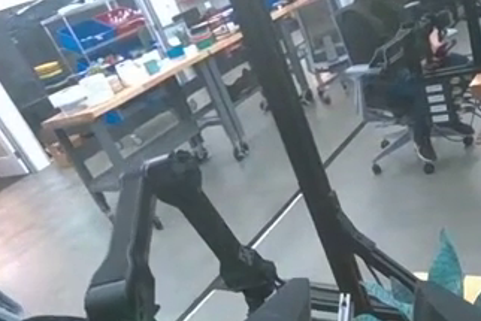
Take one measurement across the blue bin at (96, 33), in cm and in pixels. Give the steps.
Physical size ≈ 54.1 cm
Opposite edges: (60, 43), (112, 28)
Size in the image = √((112 - 60)² + (43 - 28)²) = 54 px
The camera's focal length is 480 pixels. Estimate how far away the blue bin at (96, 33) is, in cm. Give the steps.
Depth = focal length × physical size / size in the image = 480 × 54.1 / 54 = 480.9 cm
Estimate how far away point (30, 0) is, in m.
4.77
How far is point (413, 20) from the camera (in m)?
2.11
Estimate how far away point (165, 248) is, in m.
3.67
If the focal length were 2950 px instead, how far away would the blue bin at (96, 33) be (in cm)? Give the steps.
Depth = focal length × physical size / size in the image = 2950 × 54.1 / 54 = 2955.5 cm
